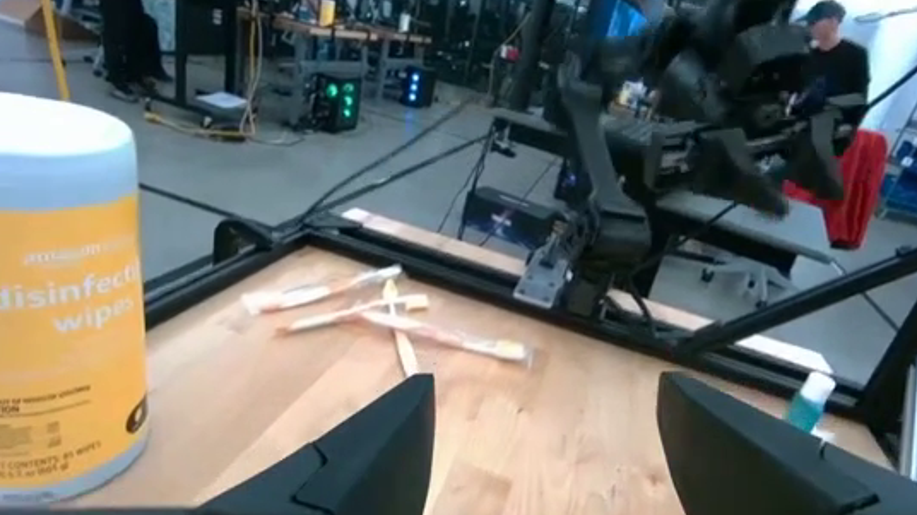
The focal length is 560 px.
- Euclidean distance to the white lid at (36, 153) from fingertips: 10.6 in
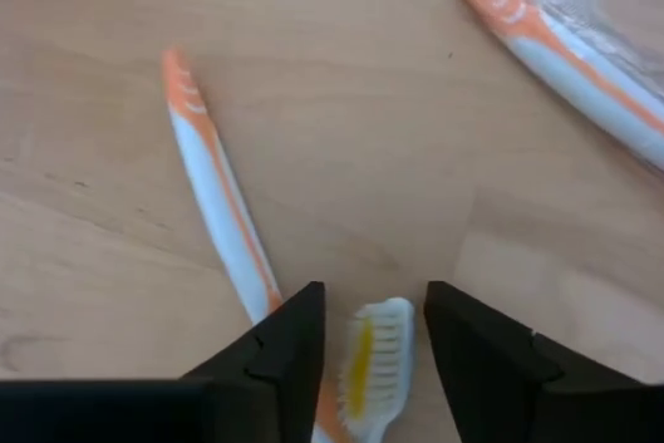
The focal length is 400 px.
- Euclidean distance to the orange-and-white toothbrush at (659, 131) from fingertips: 3.2 in
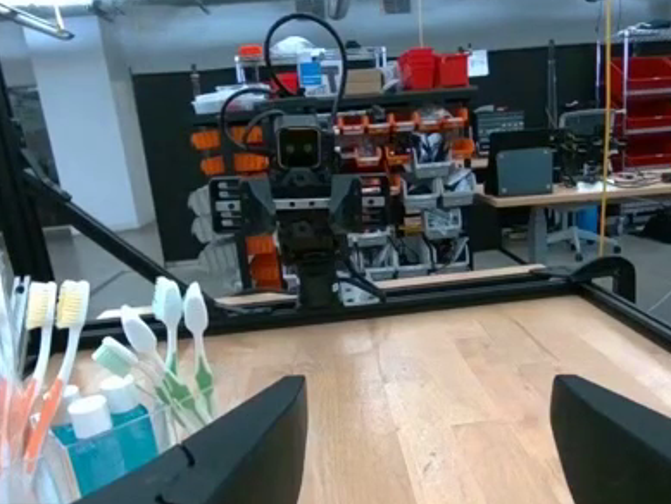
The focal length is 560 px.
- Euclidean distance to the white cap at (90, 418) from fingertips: 12.2 in
